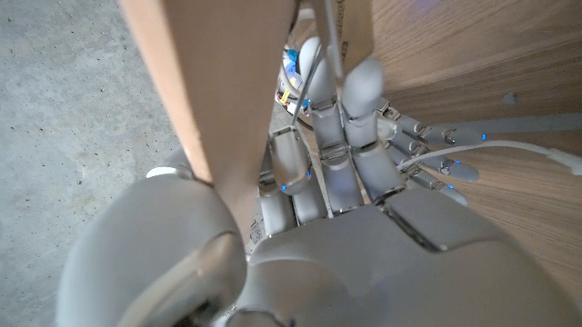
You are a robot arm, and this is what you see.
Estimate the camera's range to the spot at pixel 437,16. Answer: I'd say 259 mm.
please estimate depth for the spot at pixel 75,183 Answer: The spot at pixel 75,183 sits about 622 mm away.
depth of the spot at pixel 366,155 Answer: It's about 102 mm away.
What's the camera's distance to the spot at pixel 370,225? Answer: 72 mm, roughly.
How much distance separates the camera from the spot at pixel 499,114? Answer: That's 256 mm.
